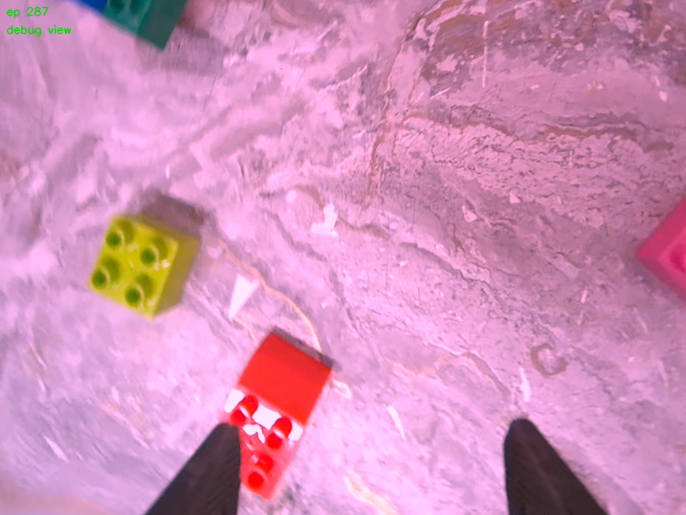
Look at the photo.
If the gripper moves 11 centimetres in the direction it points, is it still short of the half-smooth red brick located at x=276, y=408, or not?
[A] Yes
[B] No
B

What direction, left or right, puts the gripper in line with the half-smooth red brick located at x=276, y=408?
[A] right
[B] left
B

